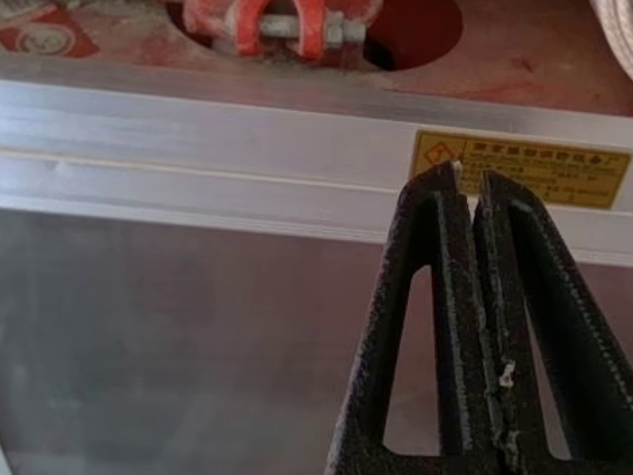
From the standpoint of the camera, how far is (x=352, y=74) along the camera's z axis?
1.281ft

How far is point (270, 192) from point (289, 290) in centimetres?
7.2

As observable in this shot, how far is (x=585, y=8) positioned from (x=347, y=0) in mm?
139

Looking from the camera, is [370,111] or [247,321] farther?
[247,321]

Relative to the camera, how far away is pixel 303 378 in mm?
502

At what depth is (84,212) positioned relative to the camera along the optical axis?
0.41 meters

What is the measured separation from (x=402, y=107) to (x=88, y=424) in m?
0.32

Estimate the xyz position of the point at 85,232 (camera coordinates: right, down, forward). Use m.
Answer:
(-0.108, -0.002, 0.423)

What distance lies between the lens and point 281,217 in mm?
397

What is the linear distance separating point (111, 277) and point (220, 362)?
8.6 cm

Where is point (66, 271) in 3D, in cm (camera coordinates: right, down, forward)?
(-12.3, 1.7, 44.8)

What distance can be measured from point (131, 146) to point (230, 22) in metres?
0.07

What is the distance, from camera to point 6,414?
22.18 inches

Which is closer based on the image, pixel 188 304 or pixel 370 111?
pixel 370 111

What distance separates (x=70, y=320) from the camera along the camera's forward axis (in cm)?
47.9

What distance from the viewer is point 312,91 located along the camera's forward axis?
14.36 inches

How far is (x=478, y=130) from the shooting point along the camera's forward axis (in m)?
0.35

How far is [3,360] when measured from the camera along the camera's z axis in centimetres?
51.6

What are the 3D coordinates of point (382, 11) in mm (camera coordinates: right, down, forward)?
(34, -112, 432)

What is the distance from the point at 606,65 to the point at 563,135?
75 millimetres

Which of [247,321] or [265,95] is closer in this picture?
[265,95]
